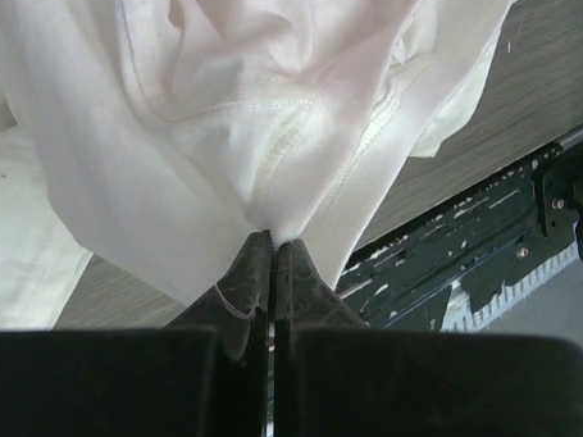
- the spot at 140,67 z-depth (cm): 16.5
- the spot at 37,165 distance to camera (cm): 23.2
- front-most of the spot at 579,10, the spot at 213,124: spot at 213,124
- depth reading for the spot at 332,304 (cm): 9.4
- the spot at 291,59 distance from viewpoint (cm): 16.3
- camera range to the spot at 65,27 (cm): 16.9
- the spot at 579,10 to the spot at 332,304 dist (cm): 45.4
